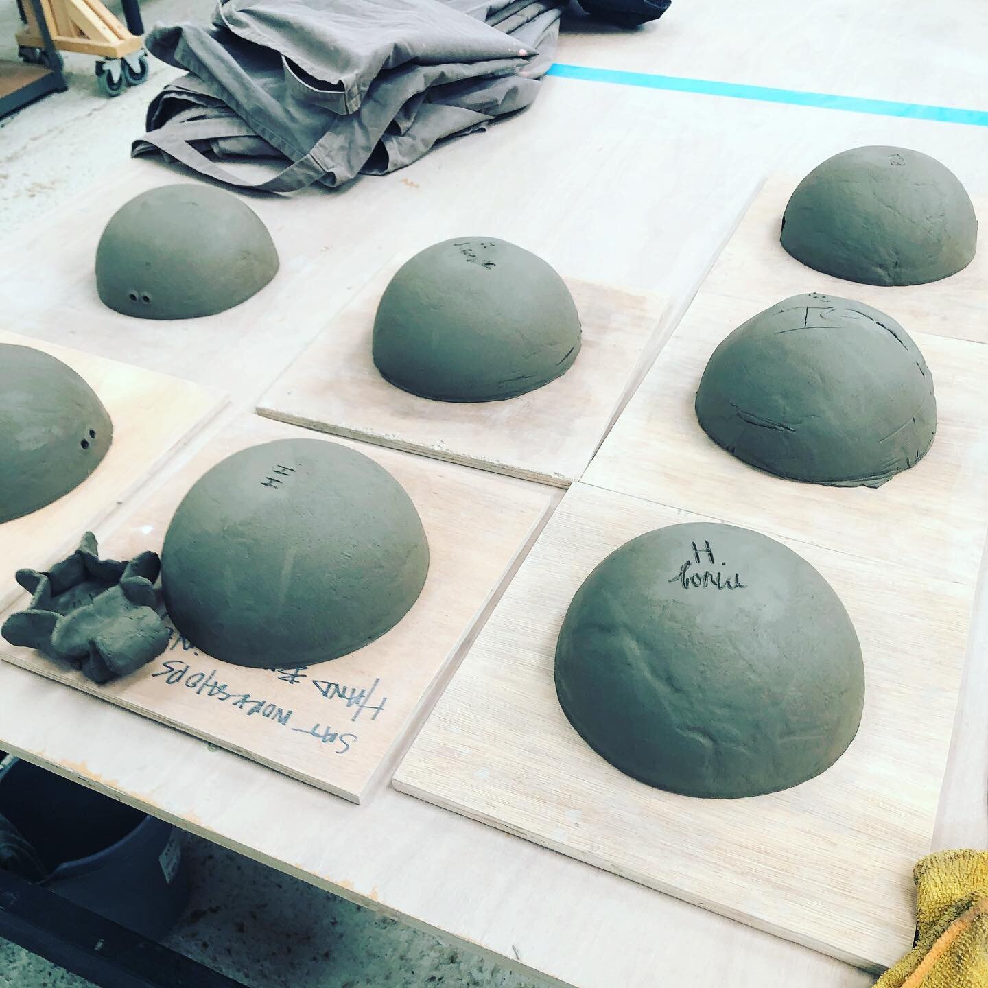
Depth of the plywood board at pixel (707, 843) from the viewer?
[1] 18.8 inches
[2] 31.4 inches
[2]

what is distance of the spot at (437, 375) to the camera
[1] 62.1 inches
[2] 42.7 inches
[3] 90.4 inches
[2]

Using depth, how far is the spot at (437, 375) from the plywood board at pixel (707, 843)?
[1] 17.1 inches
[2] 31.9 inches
[1]

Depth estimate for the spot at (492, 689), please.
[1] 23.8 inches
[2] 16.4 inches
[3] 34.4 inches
[3]

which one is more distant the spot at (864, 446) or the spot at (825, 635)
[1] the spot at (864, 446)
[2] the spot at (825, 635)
[1]

